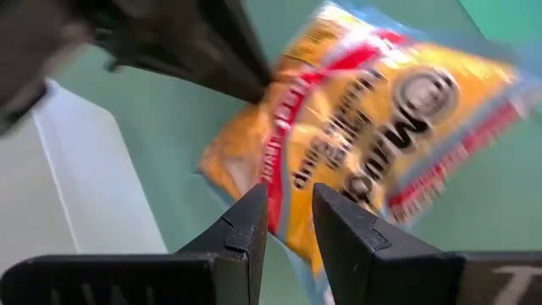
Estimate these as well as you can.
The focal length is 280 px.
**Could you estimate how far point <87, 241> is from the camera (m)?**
0.130 meters

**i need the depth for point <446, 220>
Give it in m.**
0.148 meters

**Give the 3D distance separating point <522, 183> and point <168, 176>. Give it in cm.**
20.7 centimeters

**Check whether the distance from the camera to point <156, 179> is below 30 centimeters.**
yes

